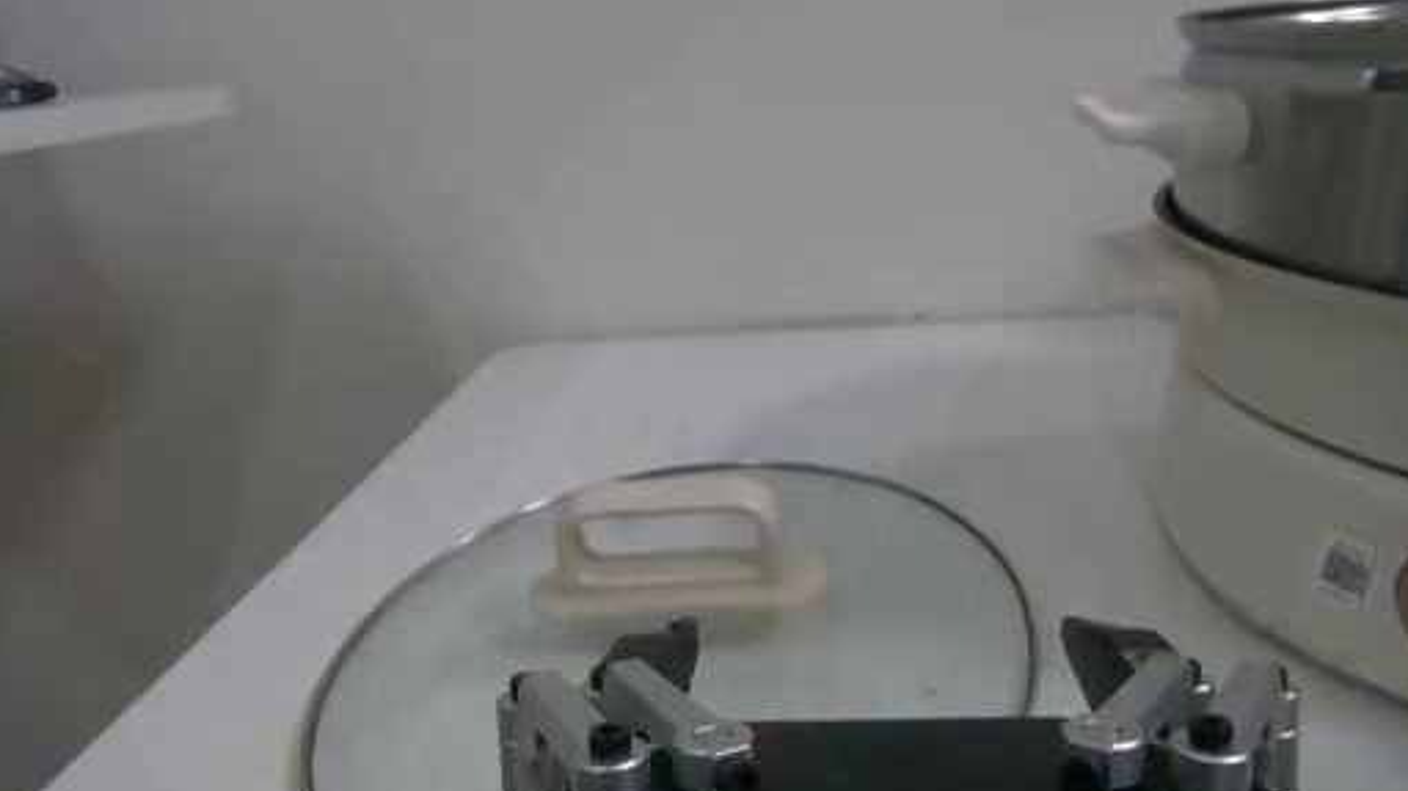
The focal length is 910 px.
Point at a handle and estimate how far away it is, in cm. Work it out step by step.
Location: (1186, 119)
Edges: (1084, 124), (1249, 124)
Size in the image = 1249 - 1084 = 165 px
Physical size: about 5.5 cm
Depth = focal length * physical size / size in the image = 910 * 5.5 / 165 = 30.3 cm
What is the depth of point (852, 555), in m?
0.416
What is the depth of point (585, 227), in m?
0.692
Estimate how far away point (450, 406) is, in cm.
61.8
